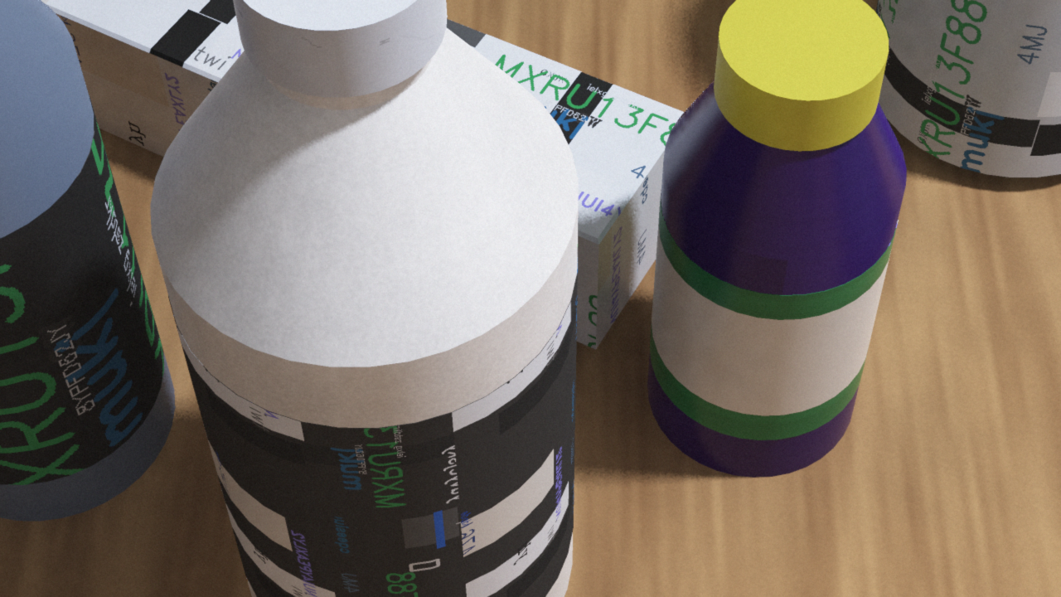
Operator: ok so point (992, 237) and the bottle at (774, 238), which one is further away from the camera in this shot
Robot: point (992, 237)
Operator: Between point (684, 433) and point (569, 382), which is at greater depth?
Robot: point (684, 433)
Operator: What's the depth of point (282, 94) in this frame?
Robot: 0.262 m
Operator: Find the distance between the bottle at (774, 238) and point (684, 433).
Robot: 0.073 m
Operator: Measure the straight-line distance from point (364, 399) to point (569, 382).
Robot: 0.051 m
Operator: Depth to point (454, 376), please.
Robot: 0.282 m
